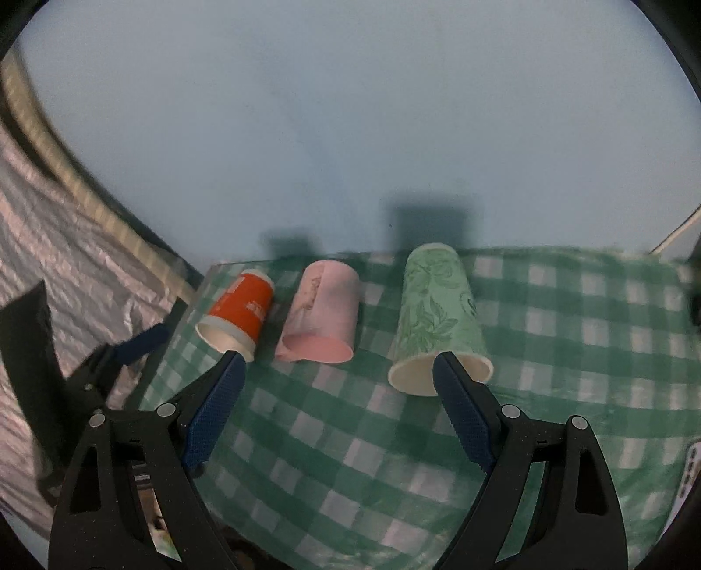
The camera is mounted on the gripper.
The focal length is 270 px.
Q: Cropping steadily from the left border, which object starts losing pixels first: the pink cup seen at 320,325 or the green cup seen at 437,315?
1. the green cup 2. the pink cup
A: 2
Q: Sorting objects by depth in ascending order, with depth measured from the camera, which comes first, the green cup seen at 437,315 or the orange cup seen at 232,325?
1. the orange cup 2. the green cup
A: 2
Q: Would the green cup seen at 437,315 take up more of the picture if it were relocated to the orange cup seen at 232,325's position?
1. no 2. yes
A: 1
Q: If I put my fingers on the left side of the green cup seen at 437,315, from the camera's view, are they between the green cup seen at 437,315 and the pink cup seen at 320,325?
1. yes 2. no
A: 1
